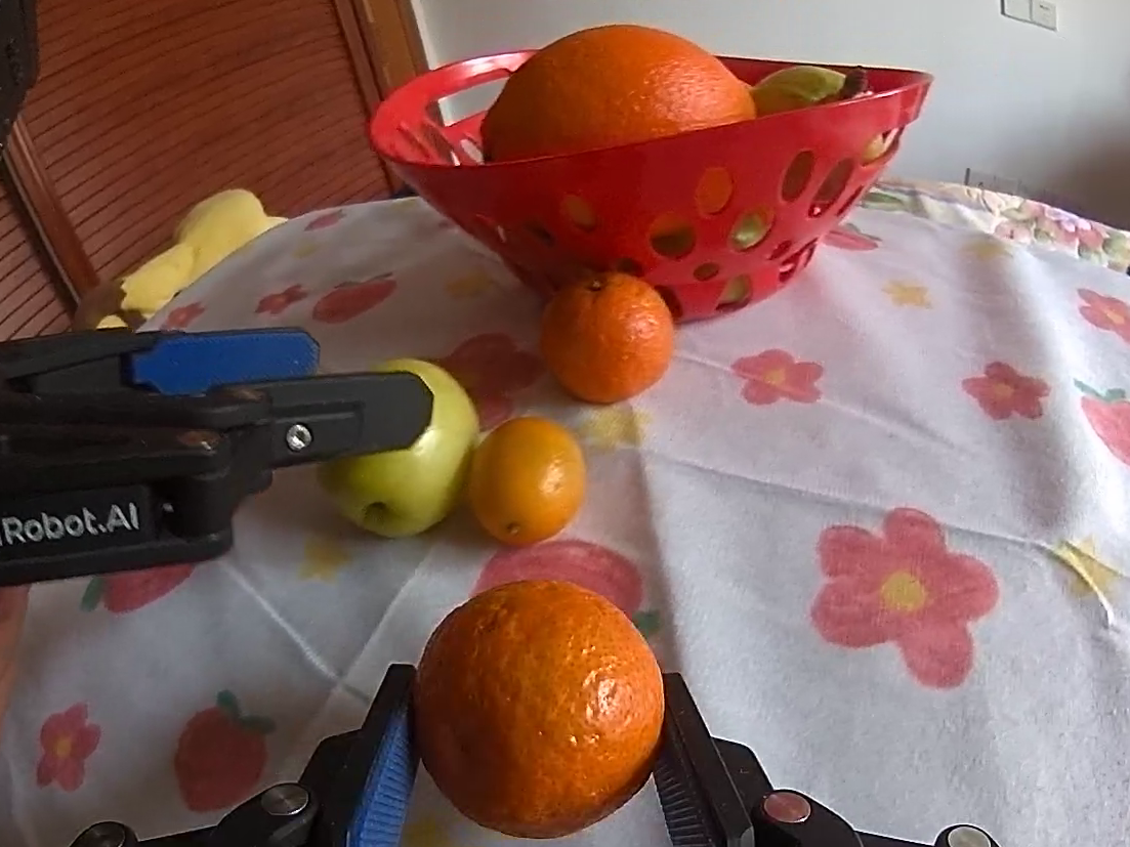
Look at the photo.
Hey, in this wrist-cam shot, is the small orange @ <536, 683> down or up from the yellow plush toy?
down
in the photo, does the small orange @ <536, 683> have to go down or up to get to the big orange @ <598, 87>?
up
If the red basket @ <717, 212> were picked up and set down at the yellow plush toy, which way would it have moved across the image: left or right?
left
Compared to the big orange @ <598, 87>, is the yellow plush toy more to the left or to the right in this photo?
left
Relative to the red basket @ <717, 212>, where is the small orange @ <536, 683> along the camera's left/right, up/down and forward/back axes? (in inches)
2.2 inches left, 4.6 inches down, 3.1 inches back
